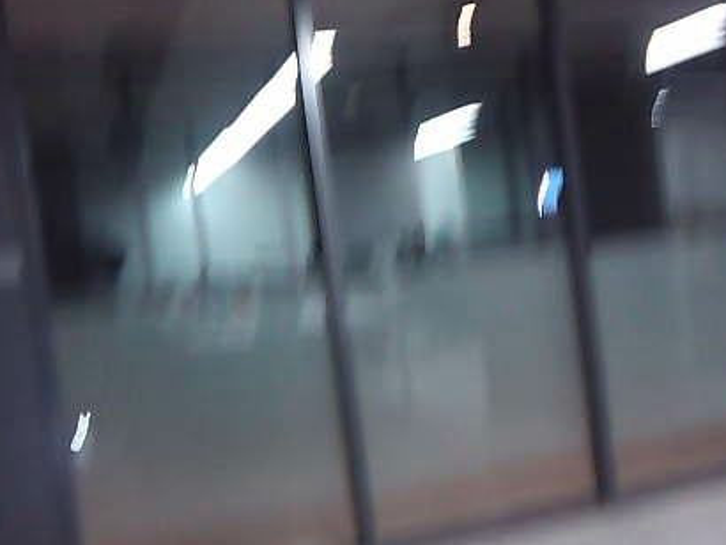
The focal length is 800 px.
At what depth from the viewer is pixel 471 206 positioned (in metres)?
3.264

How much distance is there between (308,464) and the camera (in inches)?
121.04

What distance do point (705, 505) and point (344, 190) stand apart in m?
2.077

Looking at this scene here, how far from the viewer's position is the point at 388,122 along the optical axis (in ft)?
10.348

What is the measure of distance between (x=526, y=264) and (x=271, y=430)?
1.235 metres

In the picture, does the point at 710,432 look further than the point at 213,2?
Yes

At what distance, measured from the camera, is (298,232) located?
3.040 meters

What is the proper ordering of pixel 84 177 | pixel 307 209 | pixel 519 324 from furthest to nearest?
pixel 519 324 → pixel 307 209 → pixel 84 177

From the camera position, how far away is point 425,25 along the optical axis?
3164mm

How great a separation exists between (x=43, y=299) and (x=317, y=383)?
1.039m

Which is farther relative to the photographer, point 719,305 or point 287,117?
point 719,305

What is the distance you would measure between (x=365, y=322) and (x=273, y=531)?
86.7 cm

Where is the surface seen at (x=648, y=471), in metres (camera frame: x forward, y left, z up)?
(3.495, -1.220, -0.851)

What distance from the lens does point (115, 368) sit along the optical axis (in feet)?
9.358

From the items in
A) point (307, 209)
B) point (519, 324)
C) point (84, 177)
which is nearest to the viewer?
point (84, 177)

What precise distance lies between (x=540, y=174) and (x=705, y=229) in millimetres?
790

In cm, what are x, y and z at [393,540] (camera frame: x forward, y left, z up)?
(321.3, -12.3, -106.7)

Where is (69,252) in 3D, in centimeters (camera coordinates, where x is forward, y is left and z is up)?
(281.0, 103.3, 7.2)

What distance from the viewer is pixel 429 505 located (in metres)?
3.258

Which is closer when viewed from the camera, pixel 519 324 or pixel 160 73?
pixel 160 73

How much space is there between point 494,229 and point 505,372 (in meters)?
0.589

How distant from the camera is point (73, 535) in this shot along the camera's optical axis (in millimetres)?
2808

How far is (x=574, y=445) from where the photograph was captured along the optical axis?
341.1cm
